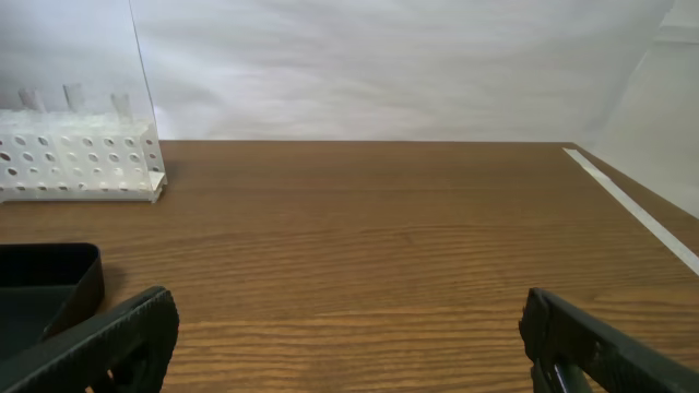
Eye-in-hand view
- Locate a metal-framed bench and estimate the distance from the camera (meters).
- metal-framed bench not visible
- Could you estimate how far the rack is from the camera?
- 0.399 m
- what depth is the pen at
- not in view
